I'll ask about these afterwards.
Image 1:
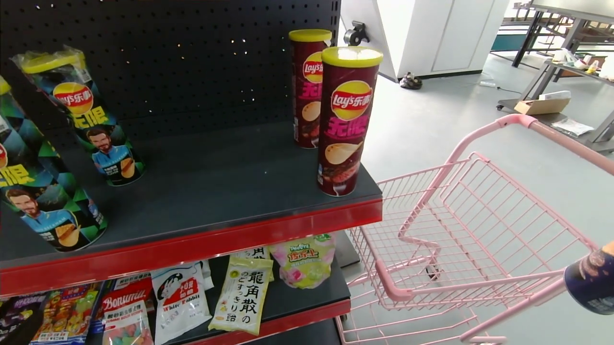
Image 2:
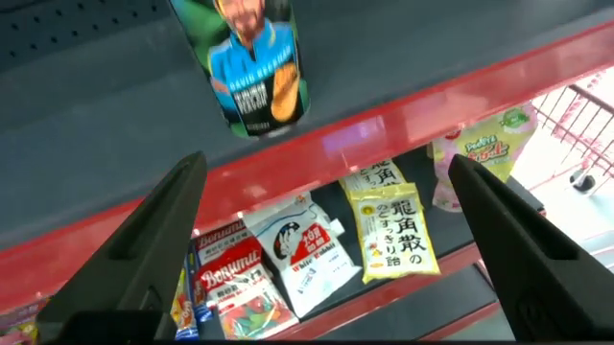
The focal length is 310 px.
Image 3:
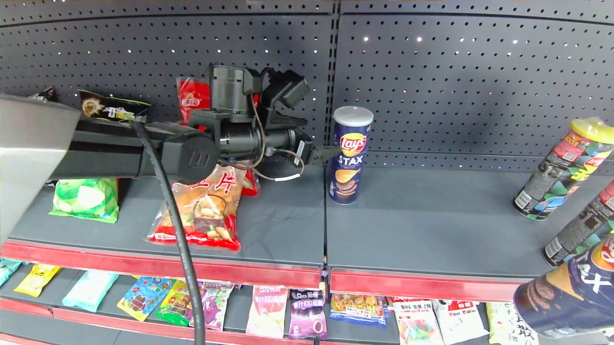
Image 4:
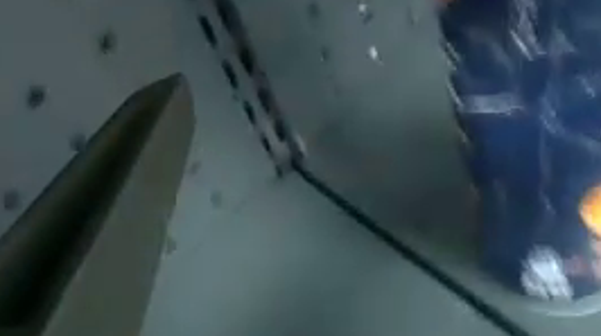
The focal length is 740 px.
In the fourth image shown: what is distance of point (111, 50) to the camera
That's 249 millimetres.
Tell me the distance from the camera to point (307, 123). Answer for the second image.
222 millimetres, roughly.
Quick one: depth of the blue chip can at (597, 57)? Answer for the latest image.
That's 140 millimetres.
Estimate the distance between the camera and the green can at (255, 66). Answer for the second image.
The green can at (255, 66) sits about 180 millimetres away.
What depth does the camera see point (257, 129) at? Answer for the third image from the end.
212 millimetres, roughly.
